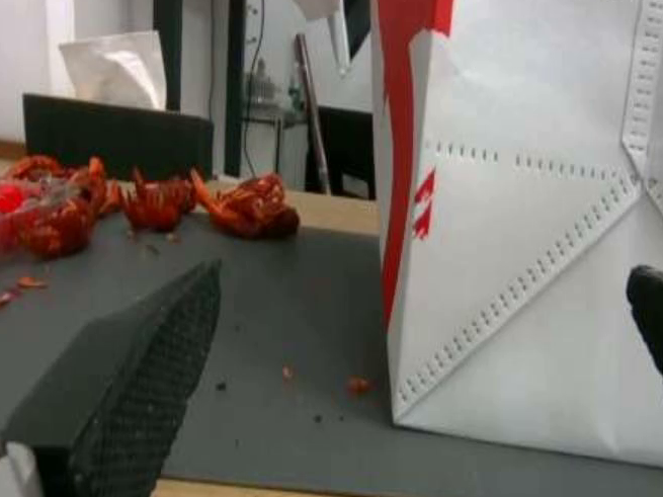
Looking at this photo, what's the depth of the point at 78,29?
82.5 cm

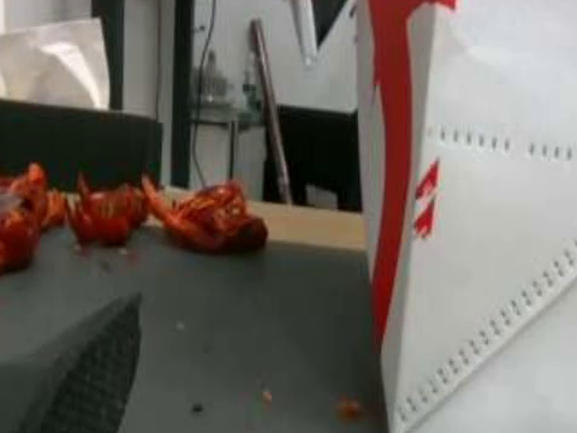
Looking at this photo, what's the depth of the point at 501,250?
22.1 cm

